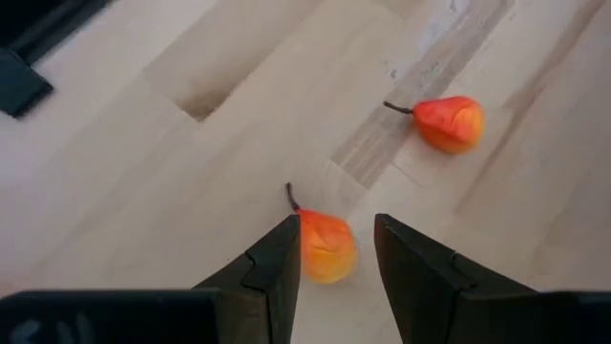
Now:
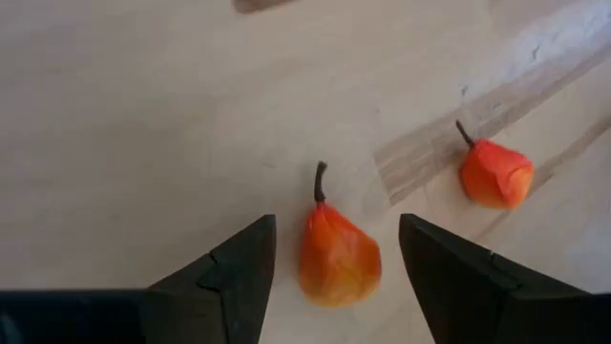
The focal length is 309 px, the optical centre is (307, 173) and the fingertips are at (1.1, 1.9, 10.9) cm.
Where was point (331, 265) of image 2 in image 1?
[314, 251]
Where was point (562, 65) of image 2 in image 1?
[487, 4]
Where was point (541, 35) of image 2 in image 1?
out of view
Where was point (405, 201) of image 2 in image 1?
[379, 180]
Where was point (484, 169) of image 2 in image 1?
[430, 126]
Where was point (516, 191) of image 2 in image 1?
[470, 129]
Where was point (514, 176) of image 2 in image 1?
[457, 118]
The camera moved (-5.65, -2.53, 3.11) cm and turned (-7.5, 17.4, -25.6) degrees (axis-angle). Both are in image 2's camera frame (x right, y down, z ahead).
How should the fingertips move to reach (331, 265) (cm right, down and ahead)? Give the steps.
In image 1: (314, 251)
Lens distortion: small
Corrected for the turn = (314, 251) rotated by (7.5, -17.4, 25.6) degrees = (195, 187)
Parallax in x = 195 - 331 = -136 px
Pixels from centre = 195 - 307 = -112 px
Depth = (focal length × move right - pixels from centre × move ahead) / parallax = (309 × (-5.65) - (-112) × 3.11) / (-136) = (-1745.85 - (-348.32)) / (-136) = -1397.53 / (-136) = 10.3 cm
Right of the camera = (x - centre x) × depth / focal length = (331 - 307) × 10.3 / 309 = 0.8 cm
Down from the camera = (y - centre y) × depth / focal length = (265 - 173) × 10.3 / 309 = 3.1 cm
From the fingertips = (right, down, depth) - fingertips = (0.8, 3.1, 10.3) - (1.1, 1.9, 10.9) = (-0.3, 1.2, -0.6) cm
Would the fingertips close on that exact spot? yes
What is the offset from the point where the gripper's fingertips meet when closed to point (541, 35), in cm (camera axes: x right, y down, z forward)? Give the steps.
In image 1: out of view, so can't triangulate
Estimated depth ≈ 18.1 cm
Right of the camera ≈ 13.9 cm
Down from the camera ≈ -8.2 cm
From the fingertips = (right, down, depth) - fingertips = (13.9, -8.2, 18.1) - (1.1, 1.9, 10.9) = (12.8, -10.1, 7.2) cm
Would the fingertips close on that exact spot? no
